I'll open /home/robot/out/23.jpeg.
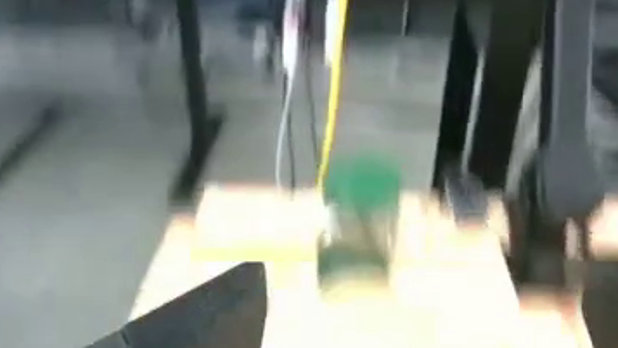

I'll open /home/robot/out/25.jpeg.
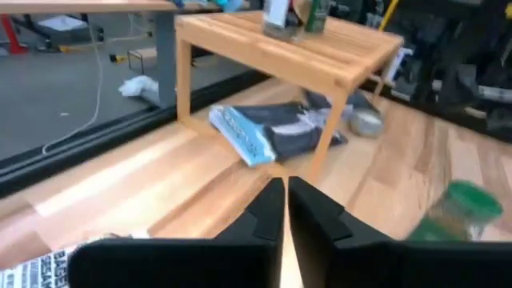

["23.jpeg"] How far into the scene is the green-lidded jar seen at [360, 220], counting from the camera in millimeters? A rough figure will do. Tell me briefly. About 303 millimeters from the camera.
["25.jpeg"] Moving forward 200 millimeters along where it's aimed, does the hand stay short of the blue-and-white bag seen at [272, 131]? yes
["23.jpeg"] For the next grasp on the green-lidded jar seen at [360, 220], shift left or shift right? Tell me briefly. I'm going with left.
